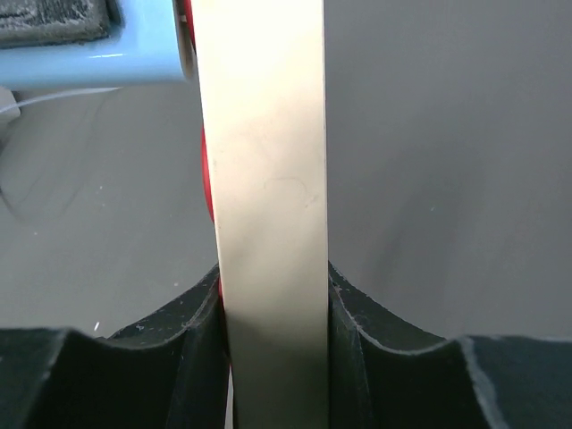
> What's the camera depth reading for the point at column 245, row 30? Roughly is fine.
About 3 inches from the camera.
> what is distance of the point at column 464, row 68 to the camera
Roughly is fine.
Roughly 11 inches from the viewpoint.
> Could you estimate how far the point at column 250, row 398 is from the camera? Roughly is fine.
4 inches.
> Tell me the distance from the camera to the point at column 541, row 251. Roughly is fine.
Looks like 9 inches.
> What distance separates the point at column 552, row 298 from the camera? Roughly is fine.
Roughly 9 inches from the viewpoint.
